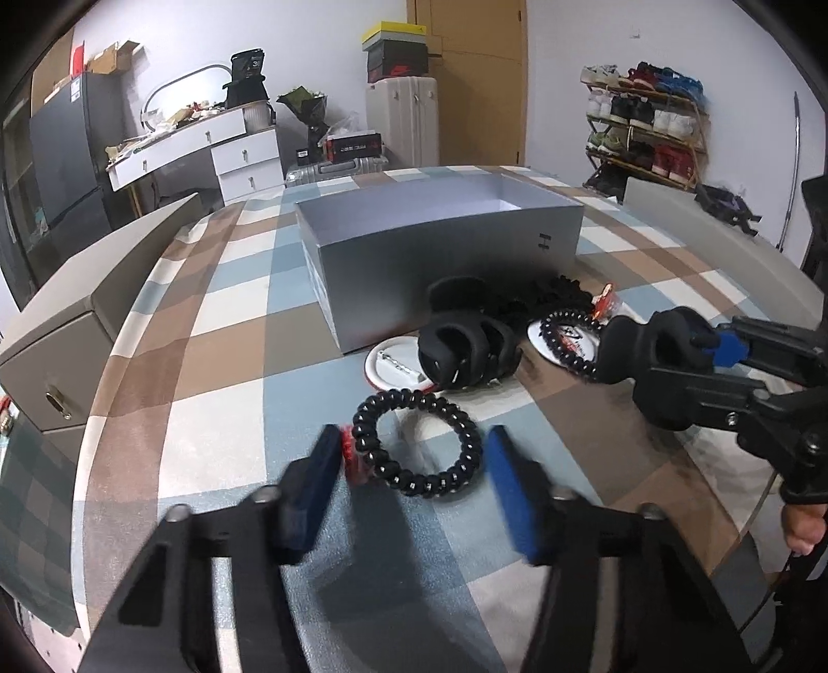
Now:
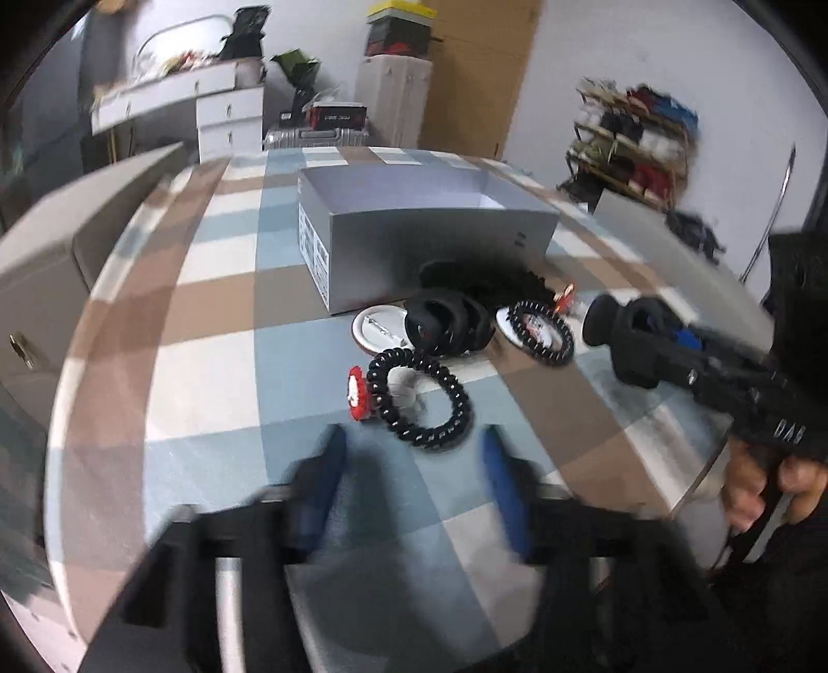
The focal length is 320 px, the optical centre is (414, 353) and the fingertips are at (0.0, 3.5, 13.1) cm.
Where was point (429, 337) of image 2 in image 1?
[445, 369]
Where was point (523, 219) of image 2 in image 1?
[544, 218]
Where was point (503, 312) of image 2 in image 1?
[535, 328]
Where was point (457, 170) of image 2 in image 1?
[469, 178]
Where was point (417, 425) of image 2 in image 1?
[423, 474]
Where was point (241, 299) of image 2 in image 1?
[252, 345]
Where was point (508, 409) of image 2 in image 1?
[547, 440]
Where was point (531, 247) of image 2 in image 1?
[558, 248]
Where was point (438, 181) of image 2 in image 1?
[448, 193]
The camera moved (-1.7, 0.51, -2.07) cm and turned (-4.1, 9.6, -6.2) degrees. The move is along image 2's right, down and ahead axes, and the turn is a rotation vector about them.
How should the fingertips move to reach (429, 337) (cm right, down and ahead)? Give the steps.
Match in image 1: (445, 369)
Lens distortion: small
Corrected for the turn = (445, 369) rotated by (4.1, -9.6, 6.2) degrees = (391, 346)
Parallax in x = 391 − 429 = -38 px
Pixels from centre = 391 − 414 = -23 px
Depth = (focal length × move right − pixels from centre × move ahead) / parallax = (320 × (-1.7) − (-23) × (-2.07)) / (-38) = (-544 − 47.61) / (-38) = -591.61 / (-38) = 15.6 cm
Right of the camera = (x − centre x) × depth / focal length = (429 − 414) × 15.6 / 320 = 0.7 cm
Down from the camera = (y − centre y) × depth / focal length = (337 − 353) × 15.6 / 320 = -0.8 cm
Offset = (right, down, depth) − fingertips = (0.7, -0.8, 15.6) − (0.0, 3.5, 13.1) = (0.7, -4.3, 2.5) cm
Between the fingers? no
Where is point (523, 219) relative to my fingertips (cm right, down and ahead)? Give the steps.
Match in image 1: (544, 218)
Lens distortion: too large to triangulate
Depth ≈ 19.9 cm
Right of the camera ≈ 7.6 cm
Down from the camera ≈ -9.4 cm
Offset = (right, down, depth) − fingertips = (7.6, -9.4, 19.9) − (0.0, 3.5, 13.1) = (7.6, -12.9, 6.8) cm
Between the fingers? no
